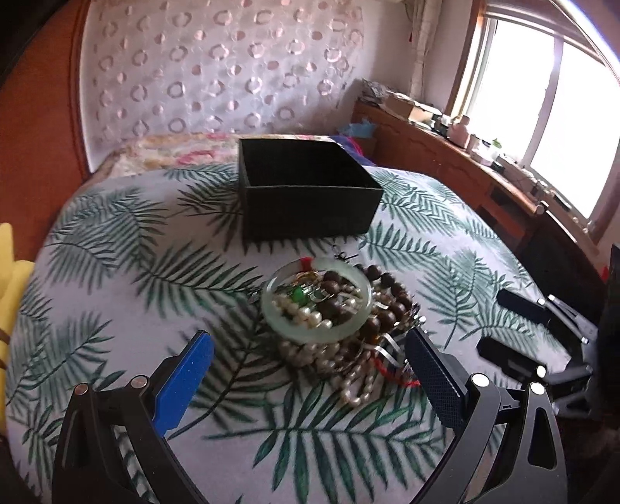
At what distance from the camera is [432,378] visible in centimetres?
7.8

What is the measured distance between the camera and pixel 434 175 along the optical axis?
133.0 cm

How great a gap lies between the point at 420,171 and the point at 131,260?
1.693 meters

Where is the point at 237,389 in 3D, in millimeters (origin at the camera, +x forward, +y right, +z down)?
(125, -44, 76)

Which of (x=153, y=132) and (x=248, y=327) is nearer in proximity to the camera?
(x=248, y=327)

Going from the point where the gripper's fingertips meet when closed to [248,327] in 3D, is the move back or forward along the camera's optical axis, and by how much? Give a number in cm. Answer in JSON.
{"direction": "forward", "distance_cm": 2.6}

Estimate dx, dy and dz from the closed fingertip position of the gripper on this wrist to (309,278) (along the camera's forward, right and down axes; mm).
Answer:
(35, 0, -24)

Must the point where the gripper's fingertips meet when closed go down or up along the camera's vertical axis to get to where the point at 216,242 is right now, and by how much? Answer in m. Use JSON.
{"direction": "up", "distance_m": 0.054}

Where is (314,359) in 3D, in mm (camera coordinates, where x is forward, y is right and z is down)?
(138, 3, 59)

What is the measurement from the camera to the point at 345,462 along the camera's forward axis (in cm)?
10.2

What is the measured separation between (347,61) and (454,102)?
0.979 m

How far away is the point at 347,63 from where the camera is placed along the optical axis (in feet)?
5.018

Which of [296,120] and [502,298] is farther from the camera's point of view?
[296,120]

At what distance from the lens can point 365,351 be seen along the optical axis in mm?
151

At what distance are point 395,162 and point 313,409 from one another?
1859 millimetres

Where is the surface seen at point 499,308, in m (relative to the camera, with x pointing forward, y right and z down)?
(0.212, 0.224, 0.053)

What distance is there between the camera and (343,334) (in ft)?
0.427

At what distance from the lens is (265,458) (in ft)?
0.323

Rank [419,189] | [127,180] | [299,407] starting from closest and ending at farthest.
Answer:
[299,407], [127,180], [419,189]

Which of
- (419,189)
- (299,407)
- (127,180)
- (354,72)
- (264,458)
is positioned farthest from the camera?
(354,72)

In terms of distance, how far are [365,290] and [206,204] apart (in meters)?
0.194

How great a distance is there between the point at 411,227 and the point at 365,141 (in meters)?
1.742

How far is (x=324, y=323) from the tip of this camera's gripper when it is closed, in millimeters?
10

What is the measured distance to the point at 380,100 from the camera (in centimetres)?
165.4

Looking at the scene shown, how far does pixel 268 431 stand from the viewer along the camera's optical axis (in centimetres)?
11.1

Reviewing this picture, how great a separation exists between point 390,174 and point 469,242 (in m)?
0.190

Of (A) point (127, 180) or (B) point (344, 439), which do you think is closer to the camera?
(B) point (344, 439)
